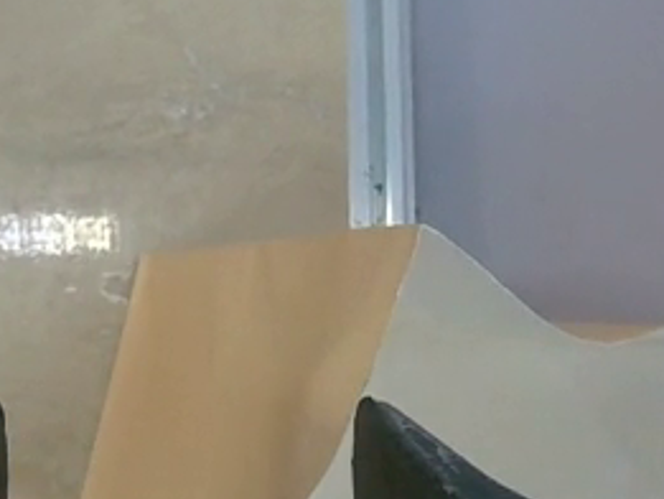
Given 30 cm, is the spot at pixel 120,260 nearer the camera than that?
no
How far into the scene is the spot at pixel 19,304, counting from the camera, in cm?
approximately 43.5 cm
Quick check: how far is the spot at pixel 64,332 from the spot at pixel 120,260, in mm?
approximately 41 mm
